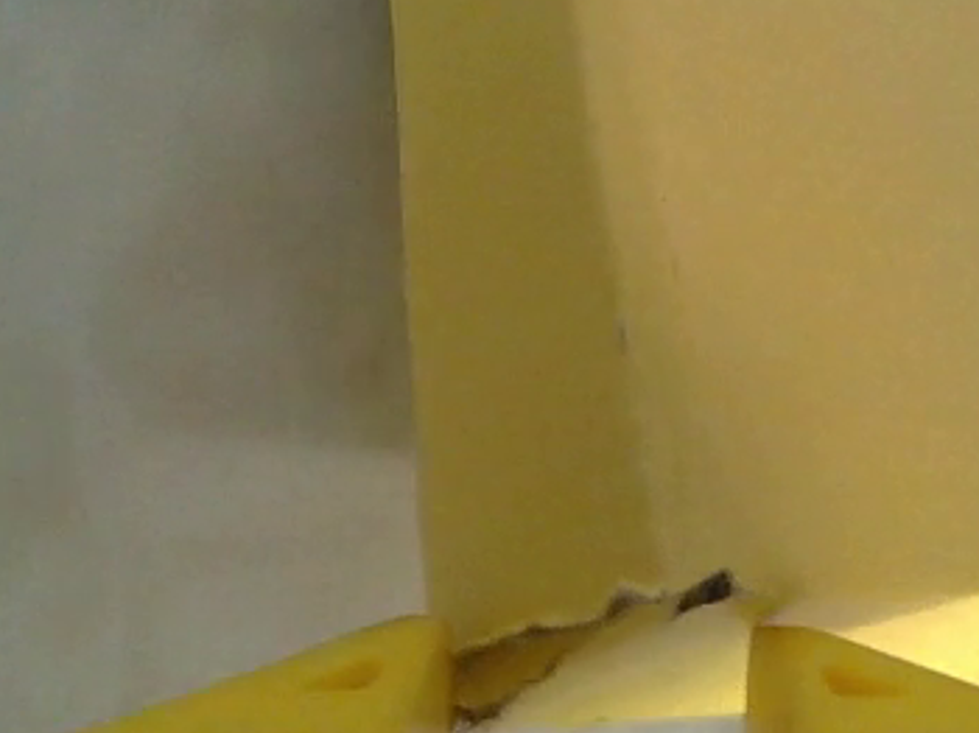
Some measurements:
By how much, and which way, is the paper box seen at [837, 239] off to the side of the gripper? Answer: The horizontal offset in the image from the tool tip to the paper box seen at [837, 239] is 2.4 cm right.
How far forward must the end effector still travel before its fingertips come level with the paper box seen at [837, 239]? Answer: Along the gripper's pointing direction, the paper box seen at [837, 239] lies ahead of the fingertips by 3.6 cm.
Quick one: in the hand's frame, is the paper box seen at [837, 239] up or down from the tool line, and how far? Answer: Viewed through the wrist-mounted camera, the paper box seen at [837, 239] is displaced vertically from the gripper's boresight by 2.5 cm up.
